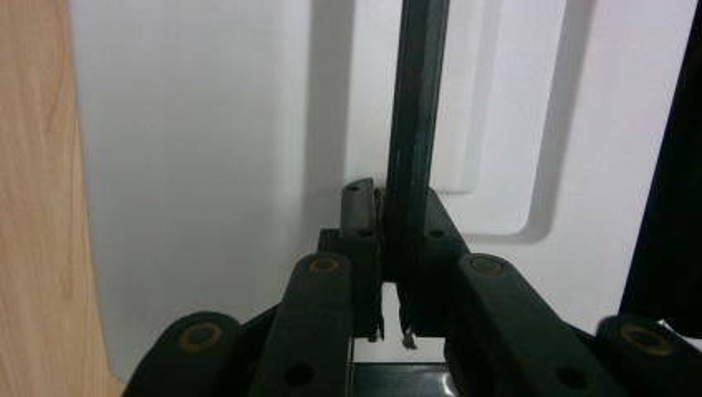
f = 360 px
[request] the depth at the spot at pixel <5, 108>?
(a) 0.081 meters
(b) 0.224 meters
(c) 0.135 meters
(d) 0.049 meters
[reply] (b)
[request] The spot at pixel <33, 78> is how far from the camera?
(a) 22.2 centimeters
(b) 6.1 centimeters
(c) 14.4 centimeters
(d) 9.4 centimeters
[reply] (a)
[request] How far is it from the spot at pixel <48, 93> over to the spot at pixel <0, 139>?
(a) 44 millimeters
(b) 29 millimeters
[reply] (a)
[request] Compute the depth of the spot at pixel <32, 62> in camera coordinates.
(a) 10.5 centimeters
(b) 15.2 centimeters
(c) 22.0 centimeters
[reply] (c)
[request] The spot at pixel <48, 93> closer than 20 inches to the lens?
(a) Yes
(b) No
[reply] (a)
